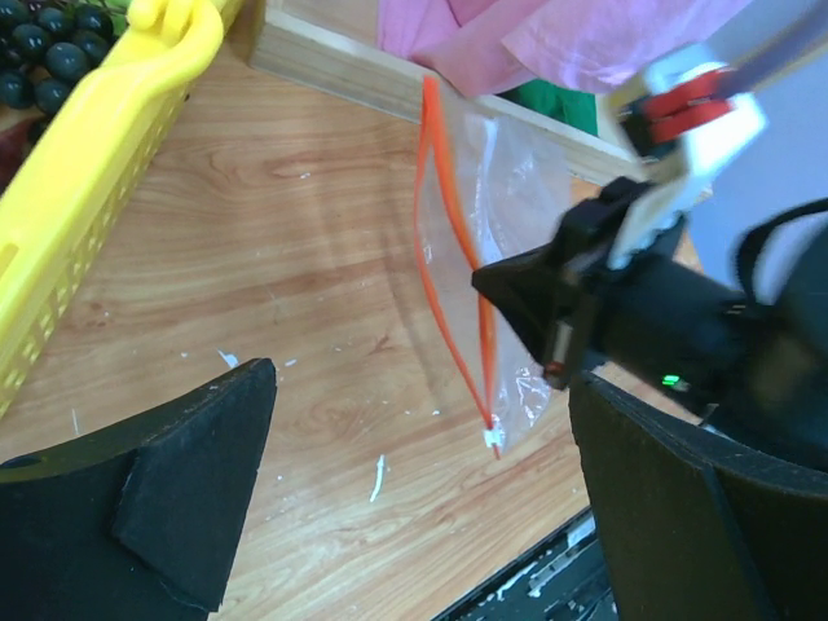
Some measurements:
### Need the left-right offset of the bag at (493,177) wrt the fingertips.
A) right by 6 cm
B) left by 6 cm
A

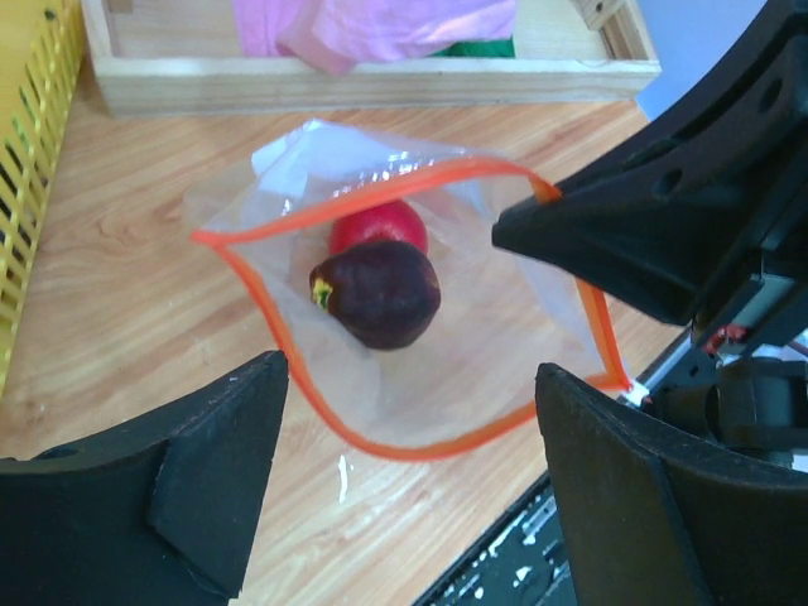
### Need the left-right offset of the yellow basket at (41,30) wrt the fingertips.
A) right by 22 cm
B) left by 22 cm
B

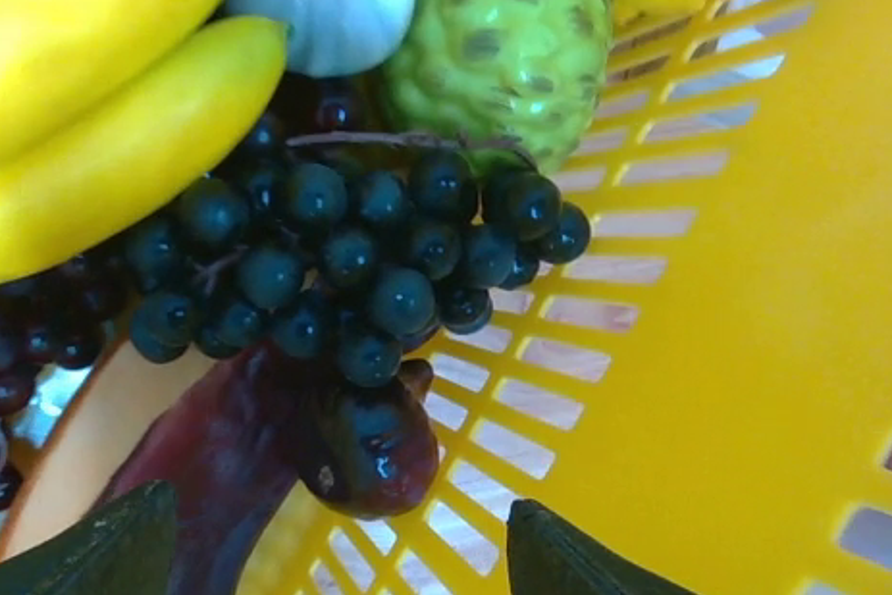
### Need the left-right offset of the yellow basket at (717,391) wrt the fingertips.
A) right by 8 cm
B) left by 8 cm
A

